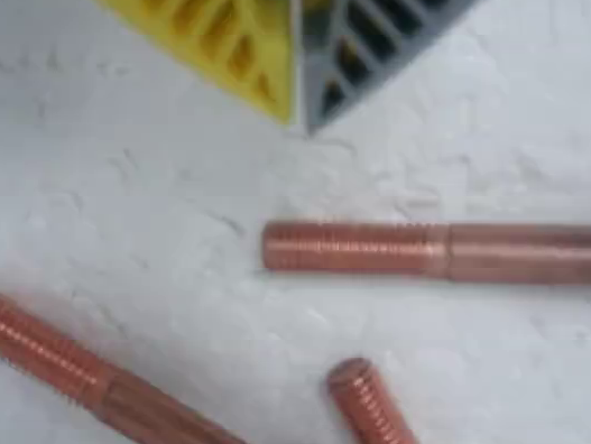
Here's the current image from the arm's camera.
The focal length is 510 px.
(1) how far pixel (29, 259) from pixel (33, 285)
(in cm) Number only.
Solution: 0.7
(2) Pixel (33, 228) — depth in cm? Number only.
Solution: 13.8
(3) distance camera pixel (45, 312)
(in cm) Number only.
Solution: 13.9
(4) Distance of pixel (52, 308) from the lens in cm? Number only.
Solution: 13.9
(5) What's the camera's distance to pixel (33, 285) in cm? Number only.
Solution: 13.9
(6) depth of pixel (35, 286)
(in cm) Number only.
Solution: 13.9
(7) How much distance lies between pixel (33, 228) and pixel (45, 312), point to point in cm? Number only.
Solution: 2.3
